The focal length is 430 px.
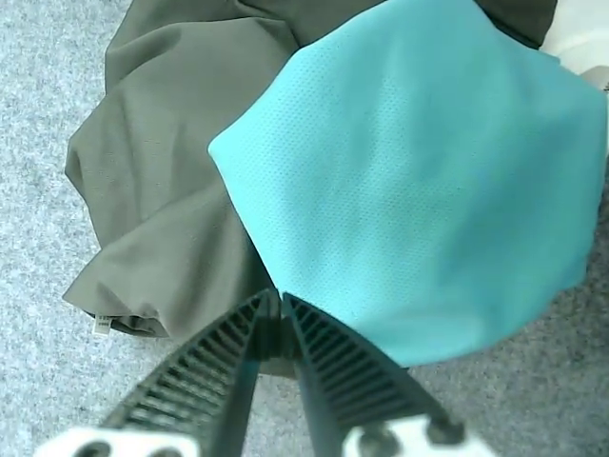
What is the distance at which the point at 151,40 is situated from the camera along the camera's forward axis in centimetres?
22.8

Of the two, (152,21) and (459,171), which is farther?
(152,21)

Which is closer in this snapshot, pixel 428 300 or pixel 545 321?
pixel 428 300

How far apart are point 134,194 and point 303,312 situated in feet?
0.506

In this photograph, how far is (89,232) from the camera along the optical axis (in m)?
0.298

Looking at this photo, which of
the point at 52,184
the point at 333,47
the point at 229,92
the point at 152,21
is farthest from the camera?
the point at 52,184

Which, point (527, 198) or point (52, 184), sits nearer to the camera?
point (527, 198)

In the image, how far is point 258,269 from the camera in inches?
7.51

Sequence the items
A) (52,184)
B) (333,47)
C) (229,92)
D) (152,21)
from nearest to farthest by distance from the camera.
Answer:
1. (333,47)
2. (229,92)
3. (152,21)
4. (52,184)

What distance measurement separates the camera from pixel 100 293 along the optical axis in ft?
0.732

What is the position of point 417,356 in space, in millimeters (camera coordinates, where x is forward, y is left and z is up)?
(174, -46, -51)

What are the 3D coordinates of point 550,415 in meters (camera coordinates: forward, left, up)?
(0.251, -0.145, -0.109)

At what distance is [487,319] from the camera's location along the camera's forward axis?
6.55 inches

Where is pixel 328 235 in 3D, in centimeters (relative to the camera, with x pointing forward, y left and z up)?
(16.2, -1.0, -0.2)

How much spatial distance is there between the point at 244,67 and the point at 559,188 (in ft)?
0.486

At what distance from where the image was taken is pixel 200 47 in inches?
8.52

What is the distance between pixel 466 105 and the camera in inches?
6.18

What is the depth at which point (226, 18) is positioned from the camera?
9.55 inches

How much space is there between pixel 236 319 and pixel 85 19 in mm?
269

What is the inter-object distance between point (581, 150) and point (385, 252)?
0.082m

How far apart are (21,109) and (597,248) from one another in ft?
1.240

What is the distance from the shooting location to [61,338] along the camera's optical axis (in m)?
0.308

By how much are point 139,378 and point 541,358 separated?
259 mm
